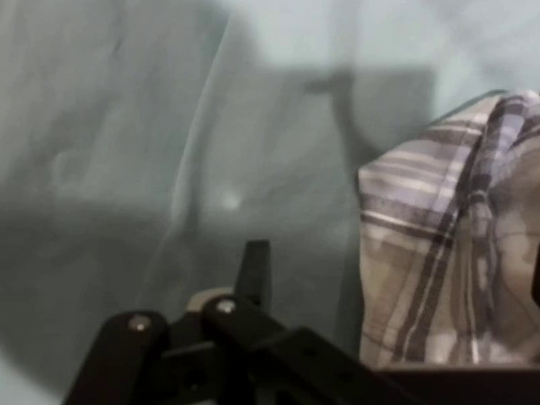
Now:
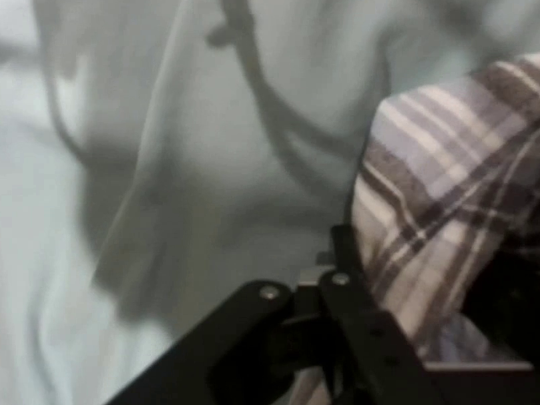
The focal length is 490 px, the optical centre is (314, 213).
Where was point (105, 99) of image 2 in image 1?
[139, 174]
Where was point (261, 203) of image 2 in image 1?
[266, 233]
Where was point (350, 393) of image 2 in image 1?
on the gripper
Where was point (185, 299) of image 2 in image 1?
hidden
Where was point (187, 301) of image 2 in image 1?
hidden
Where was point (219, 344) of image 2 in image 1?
on the gripper
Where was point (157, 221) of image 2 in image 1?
[186, 260]
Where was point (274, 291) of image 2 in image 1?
on the gripper
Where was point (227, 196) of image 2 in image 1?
[240, 232]
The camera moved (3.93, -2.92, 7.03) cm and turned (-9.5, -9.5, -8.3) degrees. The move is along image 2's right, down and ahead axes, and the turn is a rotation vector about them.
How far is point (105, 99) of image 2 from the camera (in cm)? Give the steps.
Match in image 1: (139, 174)
Lens distortion: small
Without the rotation = (139, 174) rotated by (9.5, 9.5, 8.3) degrees = (235, 75)
Disparity in x = 235 - 105 = 130 px
Pixels from centre = 235 - 314 = -79 px
Depth = (focal length * move right - pixels from centre * move ahead) / disparity = (490 * 3.93 - (-79) * 7.03) / 130 = (1925.7 - (-555.37)) / 130 = 2481.07 / 130 = 19.1 cm
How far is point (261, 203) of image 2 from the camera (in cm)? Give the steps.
Match in image 1: (266, 233)
Lens distortion: small
Without the rotation = (266, 233) rotated by (9.5, 9.5, 8.3) degrees = (351, 150)
Disparity in x = 351 - 261 = 90 px
Pixels from centre = 351 - 314 = 37 px
Depth = (focal length * move right - pixels from centre * move ahead) / disparity = (490 * 3.93 - 37 * 7.03) / 90 = (1925.7 - 260.11) / 90 = 1665.59 / 90 = 18.5 cm
